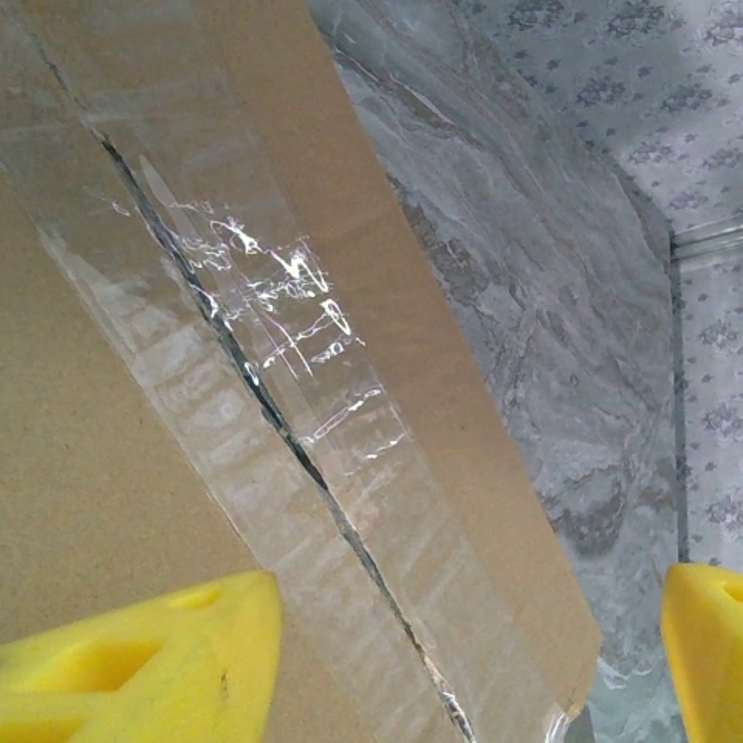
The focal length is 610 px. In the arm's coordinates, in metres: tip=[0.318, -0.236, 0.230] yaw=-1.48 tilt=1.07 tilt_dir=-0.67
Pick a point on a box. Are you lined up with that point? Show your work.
Box: at (167, 155)
Going straight down, the gripper lands at: (286, 582)
Gap right in the image ≈ -0.034 m
Gap up in the image ≈ 0.080 m
Image right, in the arm's axes = (cos(yaw), sin(yaw)) = (cos(-1.48), sin(-1.48)) = (0.091, -0.996)
Image up, in the arm's axes = (-sin(yaw), cos(yaw)) = (0.996, 0.091)
Move = gap right * image right + gap up * image up = -0.034 * (0.091, -0.996) + 0.080 * (0.996, 0.091) = (0.077, 0.041) m
Target = tip + move = (0.318, -0.236) + (0.077, 0.041) = (0.395, -0.195) m
Distance to move = sqrt(0.077^2 + 0.041^2) = 0.087 m
Lined up (within 0.02 m)? 0.087 >= 0.02, so no
